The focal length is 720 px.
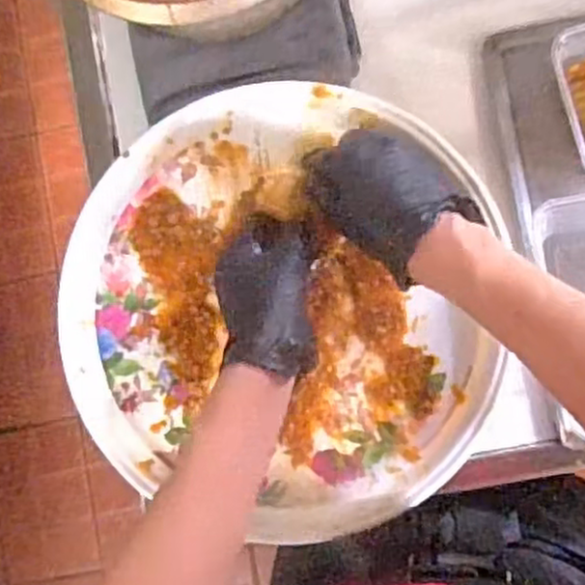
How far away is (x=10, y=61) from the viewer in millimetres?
1627

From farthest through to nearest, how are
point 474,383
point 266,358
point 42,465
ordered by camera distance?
1. point 42,465
2. point 474,383
3. point 266,358

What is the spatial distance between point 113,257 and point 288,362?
8.40 inches

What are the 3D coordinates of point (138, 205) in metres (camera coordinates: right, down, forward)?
(-0.128, -0.073, 0.603)

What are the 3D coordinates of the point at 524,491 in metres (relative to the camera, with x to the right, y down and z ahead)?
(0.178, 0.153, 0.554)

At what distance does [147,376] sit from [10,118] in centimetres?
126.9

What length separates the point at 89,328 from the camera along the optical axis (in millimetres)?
588

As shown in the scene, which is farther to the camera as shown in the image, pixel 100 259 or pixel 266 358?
pixel 100 259

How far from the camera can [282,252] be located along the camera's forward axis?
1.661ft

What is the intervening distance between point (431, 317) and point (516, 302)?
13.6 cm

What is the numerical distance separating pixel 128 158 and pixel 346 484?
31.4cm

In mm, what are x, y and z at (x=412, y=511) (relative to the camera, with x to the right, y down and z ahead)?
(90, 164, 538)

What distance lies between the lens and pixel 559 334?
42.0 centimetres

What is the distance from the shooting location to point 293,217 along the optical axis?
55.2 centimetres

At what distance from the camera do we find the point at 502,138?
582 mm

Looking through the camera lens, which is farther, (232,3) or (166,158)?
(166,158)

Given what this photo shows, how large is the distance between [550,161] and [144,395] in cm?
37.4

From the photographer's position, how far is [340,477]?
0.56 metres

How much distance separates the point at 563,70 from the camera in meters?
0.54

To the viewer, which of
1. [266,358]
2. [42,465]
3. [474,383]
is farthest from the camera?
[42,465]

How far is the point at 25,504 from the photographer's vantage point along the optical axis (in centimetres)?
150.8

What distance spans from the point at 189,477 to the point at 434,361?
0.735ft

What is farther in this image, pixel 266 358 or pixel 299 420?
pixel 299 420
